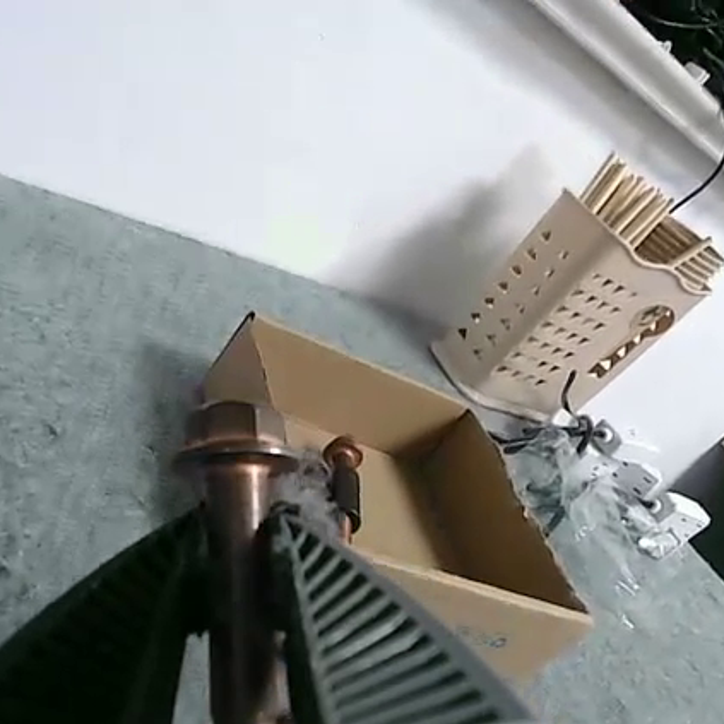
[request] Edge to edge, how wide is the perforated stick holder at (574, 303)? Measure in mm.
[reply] 156 millimetres
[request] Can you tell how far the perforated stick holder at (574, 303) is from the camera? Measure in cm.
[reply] 57.3 centimetres
